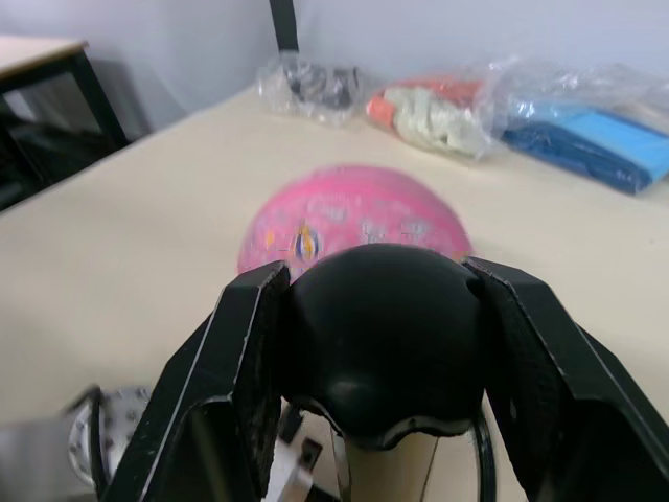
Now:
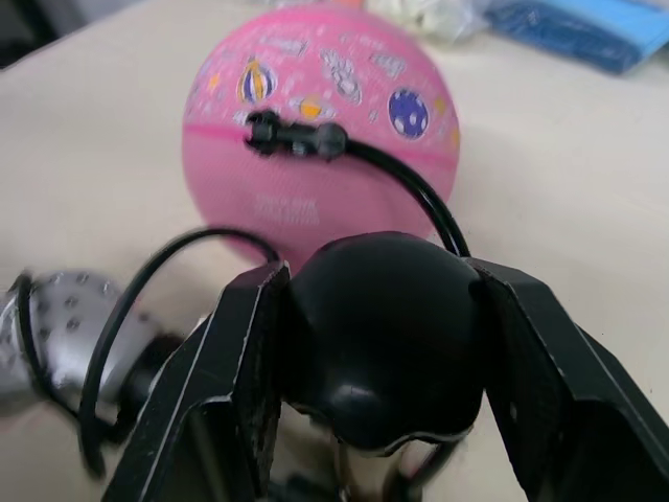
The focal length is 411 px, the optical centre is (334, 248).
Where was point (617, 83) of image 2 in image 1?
[630, 202]
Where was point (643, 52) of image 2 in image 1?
[652, 176]
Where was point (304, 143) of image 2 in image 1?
hidden
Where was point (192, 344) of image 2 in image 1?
on the gripper
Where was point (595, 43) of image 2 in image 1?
[607, 165]
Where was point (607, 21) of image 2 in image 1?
[617, 146]
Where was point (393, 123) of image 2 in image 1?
hidden
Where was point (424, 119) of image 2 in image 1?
hidden
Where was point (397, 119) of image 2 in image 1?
hidden
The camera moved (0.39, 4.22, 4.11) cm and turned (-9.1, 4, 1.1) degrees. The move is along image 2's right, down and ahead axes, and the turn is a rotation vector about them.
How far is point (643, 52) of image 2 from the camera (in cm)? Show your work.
Match in image 1: (652, 176)
Lens distortion: small
Corrected for the turn = (652, 176) rotated by (9.1, -4, -1.1) degrees = (618, 106)
Shift in y = 106 - 52 = 54 px
Pixels from centre = 106 - 248 = -142 px
Depth = (focal length × move down - pixels from centre × move ahead) / shift = (411 × 4.22 - (-142) × 4.11) / 54 = (1734.42 - (-583.62)) / 54 = 2318.04 / 54 = 42.9 cm
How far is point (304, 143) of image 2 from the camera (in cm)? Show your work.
Match in image 1: hidden, so can't triangulate
Depth by eye ≈ 17.8 cm
